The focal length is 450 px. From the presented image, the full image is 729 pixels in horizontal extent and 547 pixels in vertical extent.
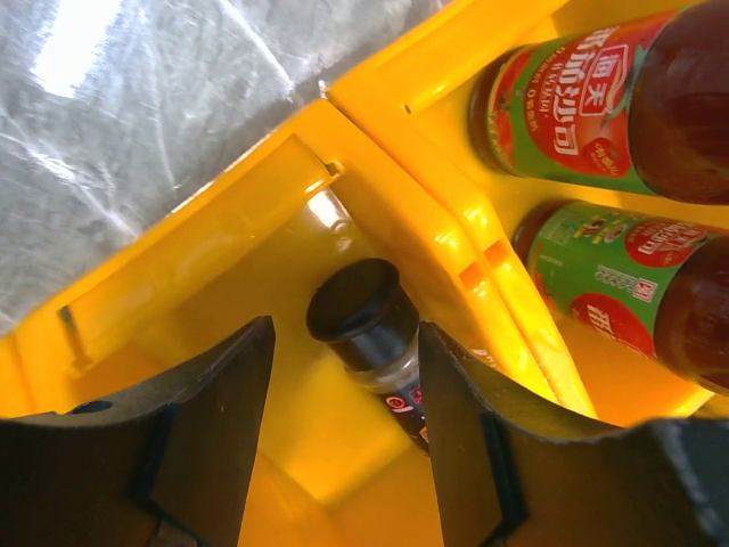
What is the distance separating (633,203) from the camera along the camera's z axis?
222mm

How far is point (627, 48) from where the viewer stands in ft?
0.42

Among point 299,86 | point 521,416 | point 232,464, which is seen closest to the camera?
point 521,416

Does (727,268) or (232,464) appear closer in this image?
(232,464)

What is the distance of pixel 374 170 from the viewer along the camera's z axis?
12.6 cm

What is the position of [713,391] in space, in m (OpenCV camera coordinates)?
(0.113, 0.037, 0.143)

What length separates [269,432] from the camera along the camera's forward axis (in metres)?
0.21

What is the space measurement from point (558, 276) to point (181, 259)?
15.3 cm

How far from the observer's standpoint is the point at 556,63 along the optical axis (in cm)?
15.3

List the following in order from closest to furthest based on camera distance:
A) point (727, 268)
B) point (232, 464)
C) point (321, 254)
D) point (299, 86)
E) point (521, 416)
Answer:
point (521, 416), point (232, 464), point (727, 268), point (299, 86), point (321, 254)

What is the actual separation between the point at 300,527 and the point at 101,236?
0.14 m

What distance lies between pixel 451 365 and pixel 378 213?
5.5 centimetres

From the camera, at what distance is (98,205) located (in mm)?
155

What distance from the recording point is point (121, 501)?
60mm

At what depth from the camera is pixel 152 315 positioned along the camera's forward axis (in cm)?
13.1

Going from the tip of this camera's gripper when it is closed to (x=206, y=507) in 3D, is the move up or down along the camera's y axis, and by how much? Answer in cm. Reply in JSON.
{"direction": "down", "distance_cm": 2.9}

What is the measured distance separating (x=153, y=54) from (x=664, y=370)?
232 millimetres

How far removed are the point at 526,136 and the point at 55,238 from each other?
0.564ft

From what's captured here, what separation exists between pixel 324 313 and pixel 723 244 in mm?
136

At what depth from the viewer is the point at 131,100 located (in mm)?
149

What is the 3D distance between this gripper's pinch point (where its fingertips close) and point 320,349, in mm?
56

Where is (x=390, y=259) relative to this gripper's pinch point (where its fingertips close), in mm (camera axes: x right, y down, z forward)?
(17, -24, 26)

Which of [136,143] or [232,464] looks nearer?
[232,464]

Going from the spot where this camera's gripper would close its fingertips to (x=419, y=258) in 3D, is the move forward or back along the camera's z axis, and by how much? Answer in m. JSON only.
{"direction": "back", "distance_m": 0.018}

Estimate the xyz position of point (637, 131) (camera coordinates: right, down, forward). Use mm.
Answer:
(76, -40, 122)

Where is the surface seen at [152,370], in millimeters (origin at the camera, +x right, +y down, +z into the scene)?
(-81, 36, 170)

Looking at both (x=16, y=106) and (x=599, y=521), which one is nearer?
(x=599, y=521)
